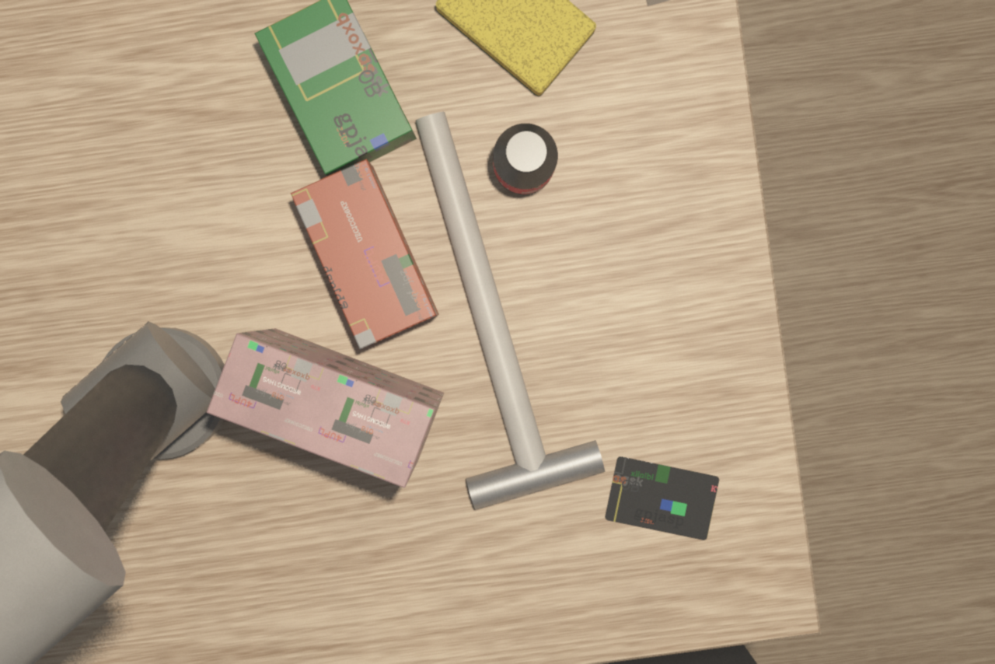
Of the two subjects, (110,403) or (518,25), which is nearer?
(110,403)

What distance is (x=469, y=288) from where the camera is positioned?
1.359 metres

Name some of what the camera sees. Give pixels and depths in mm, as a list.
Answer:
- card [661, 498]: 1383 mm

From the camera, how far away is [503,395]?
4.457 feet

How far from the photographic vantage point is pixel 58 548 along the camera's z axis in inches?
28.23

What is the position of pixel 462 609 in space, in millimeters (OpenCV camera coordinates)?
(-28, 229, 1386)

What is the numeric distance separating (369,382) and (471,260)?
0.205m

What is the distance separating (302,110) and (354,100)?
41 millimetres

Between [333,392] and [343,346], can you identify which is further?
[343,346]

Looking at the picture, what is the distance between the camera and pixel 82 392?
49.38 inches

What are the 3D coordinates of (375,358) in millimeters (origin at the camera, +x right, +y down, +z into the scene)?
(-100, 21, 1381)

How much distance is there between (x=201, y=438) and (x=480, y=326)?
0.790ft

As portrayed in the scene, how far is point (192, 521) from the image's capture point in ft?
4.541

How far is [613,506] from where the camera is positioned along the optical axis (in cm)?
138.3

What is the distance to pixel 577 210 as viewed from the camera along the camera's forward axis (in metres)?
1.379

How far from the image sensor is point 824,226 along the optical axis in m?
2.194

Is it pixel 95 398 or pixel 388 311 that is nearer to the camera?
pixel 95 398

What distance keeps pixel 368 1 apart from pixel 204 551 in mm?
471
